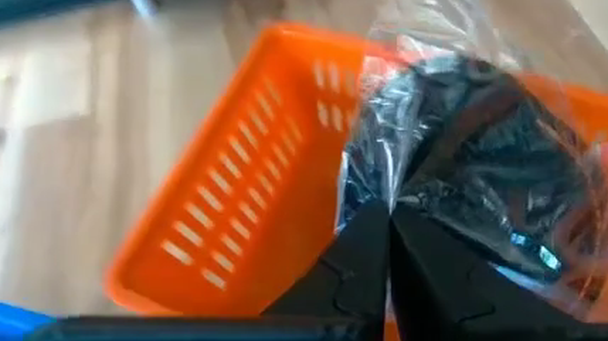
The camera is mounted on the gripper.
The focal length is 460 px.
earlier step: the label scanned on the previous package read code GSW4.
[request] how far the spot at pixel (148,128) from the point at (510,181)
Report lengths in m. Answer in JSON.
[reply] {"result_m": 0.226}
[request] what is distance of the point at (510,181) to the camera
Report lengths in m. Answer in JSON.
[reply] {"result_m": 0.122}
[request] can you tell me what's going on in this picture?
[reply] a dark gripper is reaching over an orange slotted plastic basket that holds a clear plastic bag with something dark inside, on a wood-look surface.
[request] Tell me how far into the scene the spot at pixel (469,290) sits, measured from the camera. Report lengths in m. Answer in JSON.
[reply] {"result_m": 0.063}
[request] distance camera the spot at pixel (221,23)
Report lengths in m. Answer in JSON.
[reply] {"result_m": 0.318}
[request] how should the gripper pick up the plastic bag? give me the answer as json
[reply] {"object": "clear plastic bag with dark contents", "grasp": "pinch a gathered fold of the bag", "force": "gentle but firm", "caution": "lift slowly so the plastic doesn't slip or tear"}
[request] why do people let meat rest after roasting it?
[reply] resting lets the juices settle back into the meat so less runs out when you cut it.
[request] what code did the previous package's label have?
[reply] it was GSW4
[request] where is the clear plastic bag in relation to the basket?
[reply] the clear plastic bag is in the right side of the orange basket.
